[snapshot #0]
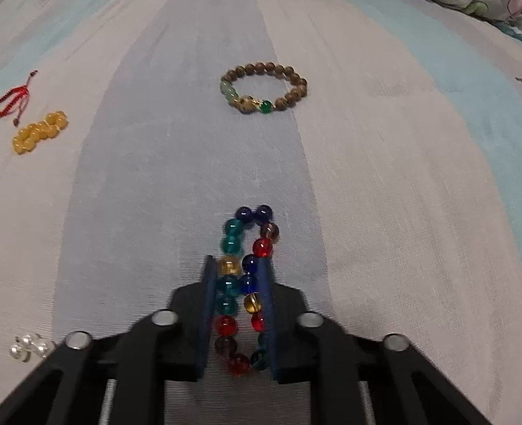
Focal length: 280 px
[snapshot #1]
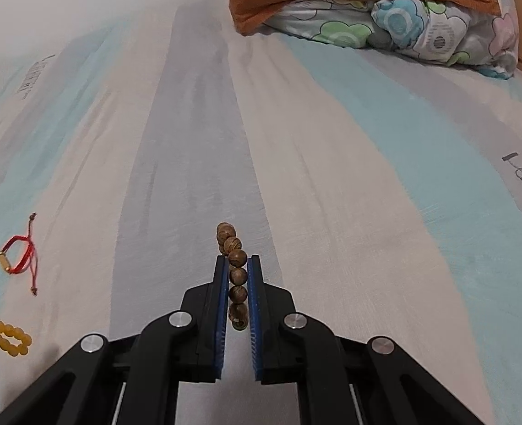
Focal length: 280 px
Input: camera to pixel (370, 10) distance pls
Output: 0.49 meters
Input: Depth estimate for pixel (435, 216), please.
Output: 0.25 meters
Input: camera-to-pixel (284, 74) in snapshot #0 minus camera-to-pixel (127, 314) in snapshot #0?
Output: 0.08 meters
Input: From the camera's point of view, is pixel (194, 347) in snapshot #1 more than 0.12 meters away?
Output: No
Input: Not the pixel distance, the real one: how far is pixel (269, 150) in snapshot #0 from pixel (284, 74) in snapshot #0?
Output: 0.08 meters
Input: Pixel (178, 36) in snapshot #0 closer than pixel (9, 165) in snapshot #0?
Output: No
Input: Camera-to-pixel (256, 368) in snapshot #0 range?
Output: 0.11 meters
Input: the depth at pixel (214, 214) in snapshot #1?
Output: 0.27 meters
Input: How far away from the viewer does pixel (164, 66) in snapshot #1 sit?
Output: 0.54 meters
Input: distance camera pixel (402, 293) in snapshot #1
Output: 0.21 meters
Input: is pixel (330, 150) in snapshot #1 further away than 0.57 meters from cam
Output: No
